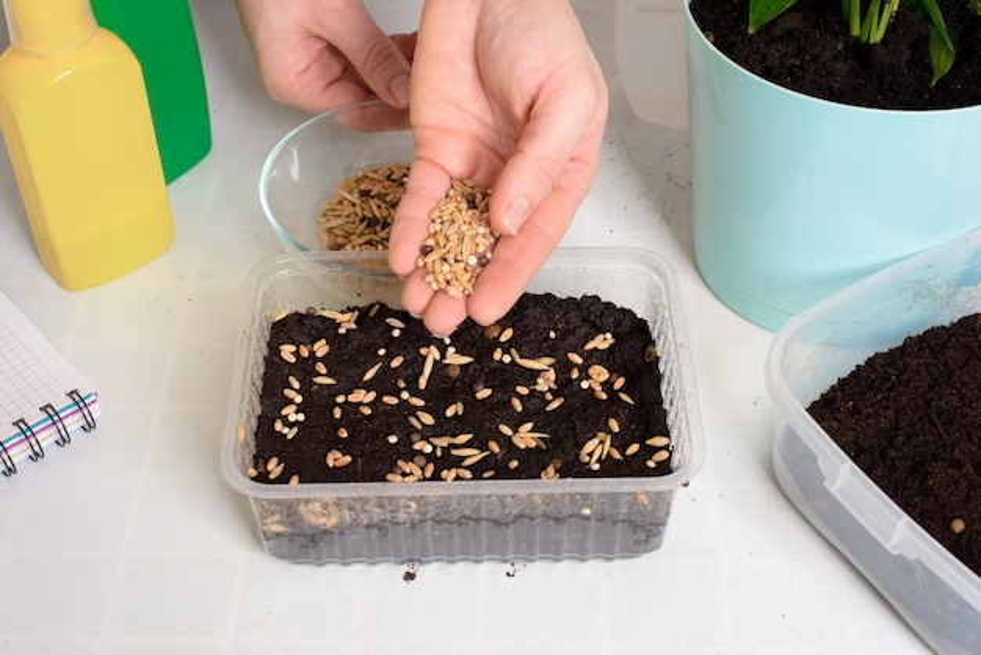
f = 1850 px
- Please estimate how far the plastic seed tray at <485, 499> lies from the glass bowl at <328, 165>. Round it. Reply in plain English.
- Looks like 22 centimetres.
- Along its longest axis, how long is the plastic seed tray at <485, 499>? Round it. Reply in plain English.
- Estimated 18 centimetres.
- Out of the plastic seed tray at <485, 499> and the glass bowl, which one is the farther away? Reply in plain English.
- Looks like the glass bowl.
